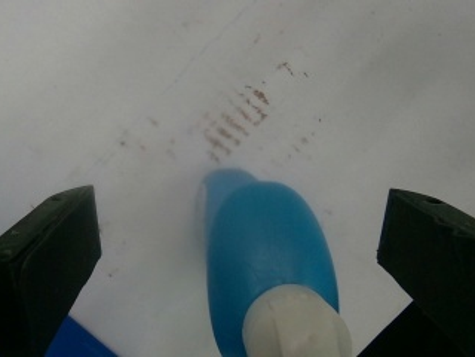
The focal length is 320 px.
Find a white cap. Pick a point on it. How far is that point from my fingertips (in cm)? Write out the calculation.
Where the fingertips would meet: at (232, 200), depth ≈ 11.4 cm
White cap: at (296, 326), depth ≈ 9.4 cm
Ahead = object depth - fingertip depth = 9.4 - 11.4 = -2.0 cm
Right of the fingertips ≈ 1.7 cm
Down from the fingertips ≈ 3.6 cm
Total distance = √(ahead² + right² + down²) = √((-2.0)² + 1.7² + 3.6²) = 4.5 cm
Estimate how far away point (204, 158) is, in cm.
28.1
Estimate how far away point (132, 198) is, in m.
0.28
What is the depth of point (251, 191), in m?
0.14
